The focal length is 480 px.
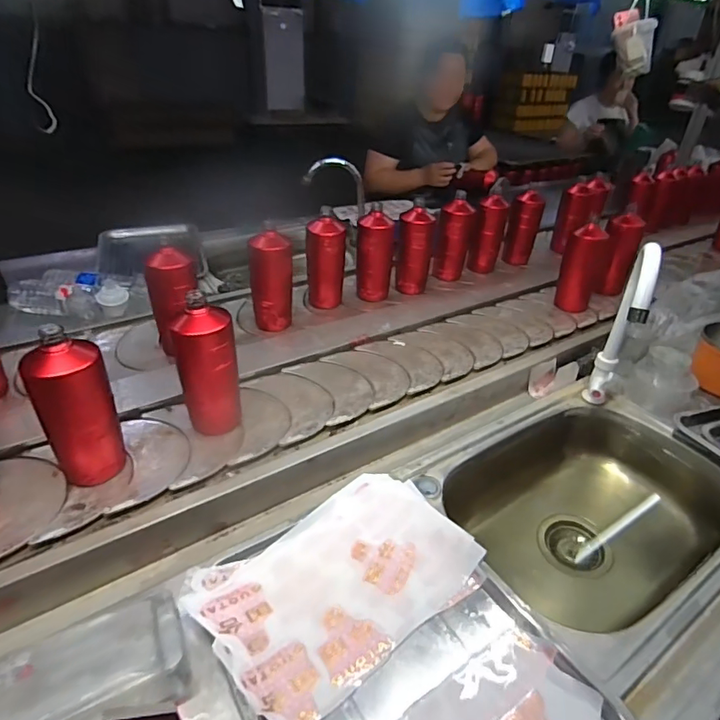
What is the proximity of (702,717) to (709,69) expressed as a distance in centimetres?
219.0

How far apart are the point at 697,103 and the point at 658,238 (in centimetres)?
79.0

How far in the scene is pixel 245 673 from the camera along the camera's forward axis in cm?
46.5

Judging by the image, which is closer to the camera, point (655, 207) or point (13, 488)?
point (13, 488)

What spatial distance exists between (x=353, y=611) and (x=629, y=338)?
731mm

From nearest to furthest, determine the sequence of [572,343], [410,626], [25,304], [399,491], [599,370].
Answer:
[410,626] < [399,491] < [599,370] < [572,343] < [25,304]

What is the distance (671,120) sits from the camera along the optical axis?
2.158m

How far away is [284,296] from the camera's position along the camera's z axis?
3.131ft

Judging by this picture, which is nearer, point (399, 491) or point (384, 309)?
point (399, 491)

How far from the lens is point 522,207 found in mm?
1235

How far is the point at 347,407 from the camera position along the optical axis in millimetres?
778

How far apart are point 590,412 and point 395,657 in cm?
54.4

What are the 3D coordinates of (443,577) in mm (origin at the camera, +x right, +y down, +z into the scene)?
(97, 250, 560)

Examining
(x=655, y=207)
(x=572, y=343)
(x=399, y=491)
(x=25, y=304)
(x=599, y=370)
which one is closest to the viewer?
(x=399, y=491)

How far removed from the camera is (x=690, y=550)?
2.305 ft

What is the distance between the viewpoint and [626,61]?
1432mm

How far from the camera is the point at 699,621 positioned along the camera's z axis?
20.54 inches

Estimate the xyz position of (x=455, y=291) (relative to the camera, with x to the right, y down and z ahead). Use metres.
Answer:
(0.232, -0.166, 1.153)

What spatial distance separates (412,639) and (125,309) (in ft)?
2.765

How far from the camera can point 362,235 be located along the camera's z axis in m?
1.041

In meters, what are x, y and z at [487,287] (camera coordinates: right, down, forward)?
(0.317, -0.182, 1.178)

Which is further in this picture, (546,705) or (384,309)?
(384,309)

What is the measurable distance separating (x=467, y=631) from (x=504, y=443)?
1.126 ft
